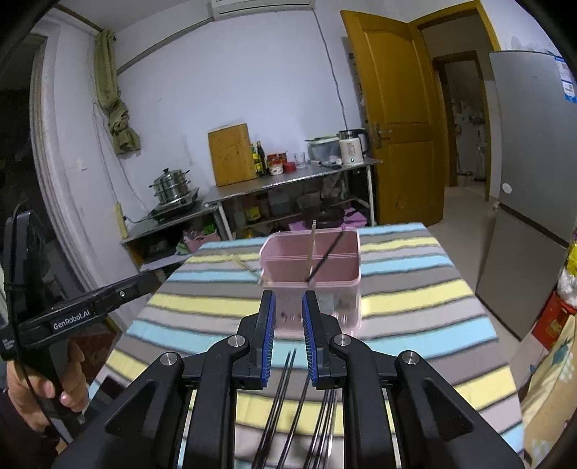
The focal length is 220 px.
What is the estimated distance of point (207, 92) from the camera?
4.426 ft

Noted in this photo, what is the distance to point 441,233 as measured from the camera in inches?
66.68

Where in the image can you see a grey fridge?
[534,188]

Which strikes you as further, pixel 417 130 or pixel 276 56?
pixel 417 130

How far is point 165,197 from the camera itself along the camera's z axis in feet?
4.295

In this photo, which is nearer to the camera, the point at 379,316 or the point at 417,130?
the point at 379,316

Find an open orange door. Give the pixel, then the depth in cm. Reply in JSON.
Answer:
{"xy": [393, 119], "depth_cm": 134.6}

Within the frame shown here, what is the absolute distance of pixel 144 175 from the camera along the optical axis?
1.487 m

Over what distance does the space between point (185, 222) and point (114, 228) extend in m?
0.522

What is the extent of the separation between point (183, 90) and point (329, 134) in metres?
1.252

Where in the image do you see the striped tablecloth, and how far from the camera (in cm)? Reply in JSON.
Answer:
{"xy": [415, 303], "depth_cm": 33.5}

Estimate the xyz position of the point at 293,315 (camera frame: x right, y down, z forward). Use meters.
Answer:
(0.011, 0.115, 0.339)

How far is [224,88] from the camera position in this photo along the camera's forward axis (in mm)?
1363

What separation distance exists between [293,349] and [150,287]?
236 mm

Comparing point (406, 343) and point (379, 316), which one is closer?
point (406, 343)

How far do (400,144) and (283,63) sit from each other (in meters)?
1.119

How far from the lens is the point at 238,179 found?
63.37 inches

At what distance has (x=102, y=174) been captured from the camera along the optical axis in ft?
3.542

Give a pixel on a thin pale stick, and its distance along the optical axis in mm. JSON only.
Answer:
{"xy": [243, 265], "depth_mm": 575}

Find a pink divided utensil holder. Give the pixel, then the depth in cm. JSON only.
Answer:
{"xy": [339, 268], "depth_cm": 32.1}

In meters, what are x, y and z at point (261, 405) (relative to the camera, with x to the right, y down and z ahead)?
(-0.035, 0.225, 0.244)

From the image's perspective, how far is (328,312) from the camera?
315mm
